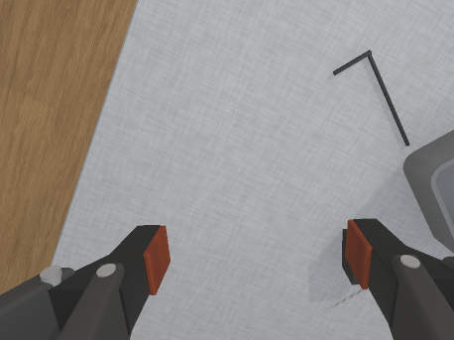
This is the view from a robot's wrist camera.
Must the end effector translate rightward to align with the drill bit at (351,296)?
Yes.
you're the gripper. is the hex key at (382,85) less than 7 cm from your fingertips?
No.
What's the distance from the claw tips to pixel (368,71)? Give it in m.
Estimated at 0.155 m.
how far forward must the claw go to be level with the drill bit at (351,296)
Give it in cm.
About 10.8 cm.
